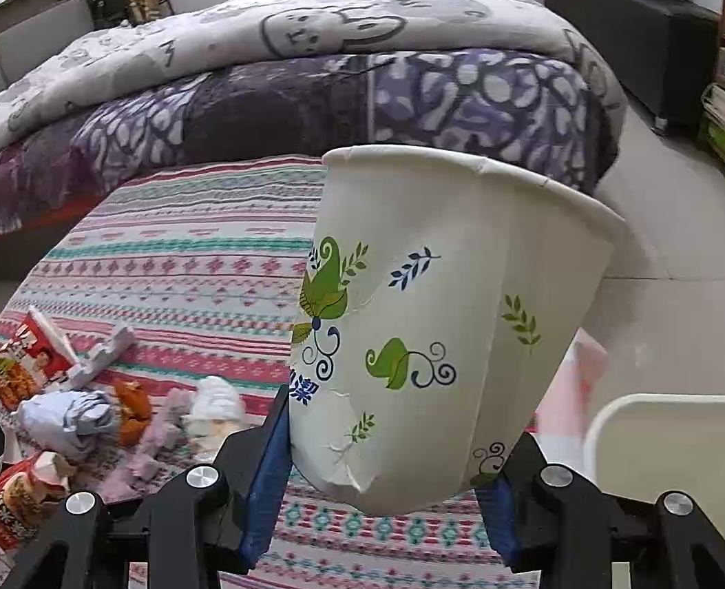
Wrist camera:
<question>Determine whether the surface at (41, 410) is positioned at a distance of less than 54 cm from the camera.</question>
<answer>yes</answer>
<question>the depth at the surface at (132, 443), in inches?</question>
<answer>10.3 in</answer>
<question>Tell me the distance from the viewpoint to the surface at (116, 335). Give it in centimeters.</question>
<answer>31.5 cm</answer>
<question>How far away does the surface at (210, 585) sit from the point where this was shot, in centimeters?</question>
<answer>5.2 cm</answer>
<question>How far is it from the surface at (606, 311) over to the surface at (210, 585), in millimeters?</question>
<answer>683 mm</answer>
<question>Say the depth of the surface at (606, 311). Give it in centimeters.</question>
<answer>59.7 cm</answer>
